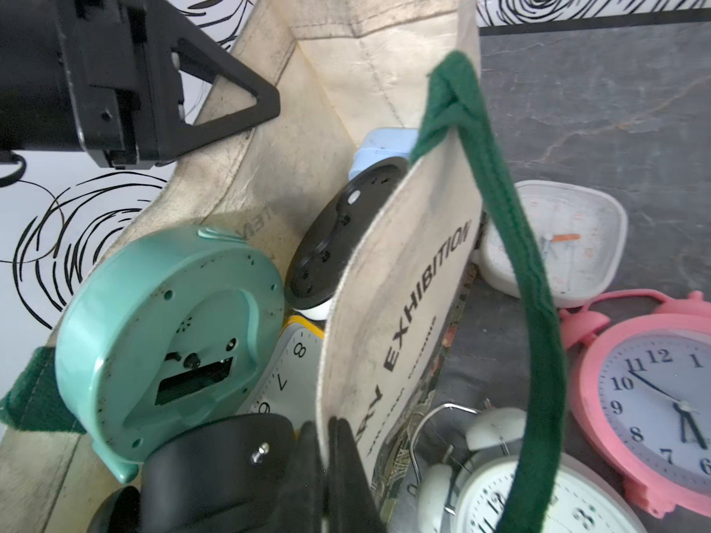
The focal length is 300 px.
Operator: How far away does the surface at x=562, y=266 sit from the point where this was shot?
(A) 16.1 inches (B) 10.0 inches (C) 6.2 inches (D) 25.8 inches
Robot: B
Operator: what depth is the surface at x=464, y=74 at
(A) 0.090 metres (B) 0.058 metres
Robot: A
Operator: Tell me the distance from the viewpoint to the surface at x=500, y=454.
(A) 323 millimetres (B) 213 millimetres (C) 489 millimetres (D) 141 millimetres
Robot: B
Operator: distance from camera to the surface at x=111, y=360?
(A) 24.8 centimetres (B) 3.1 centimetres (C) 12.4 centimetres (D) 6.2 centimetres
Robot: C
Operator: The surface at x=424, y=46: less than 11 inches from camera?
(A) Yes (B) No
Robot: A
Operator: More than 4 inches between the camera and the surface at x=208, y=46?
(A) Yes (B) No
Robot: A
